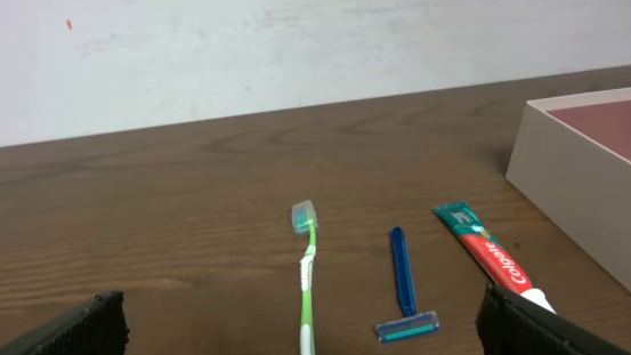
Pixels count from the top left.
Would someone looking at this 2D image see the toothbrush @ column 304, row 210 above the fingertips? Yes.
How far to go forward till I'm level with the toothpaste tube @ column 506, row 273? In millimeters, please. Around 148 mm to go.
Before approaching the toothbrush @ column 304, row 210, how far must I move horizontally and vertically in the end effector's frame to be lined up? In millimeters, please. Shift 10 mm to the right and 123 mm down.
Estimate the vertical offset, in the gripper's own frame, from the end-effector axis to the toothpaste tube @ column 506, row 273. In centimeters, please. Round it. It's 12 cm down.
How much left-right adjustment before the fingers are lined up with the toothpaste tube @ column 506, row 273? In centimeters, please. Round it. It's 16 cm to the right.
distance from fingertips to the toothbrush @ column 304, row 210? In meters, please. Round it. approx 0.28 m
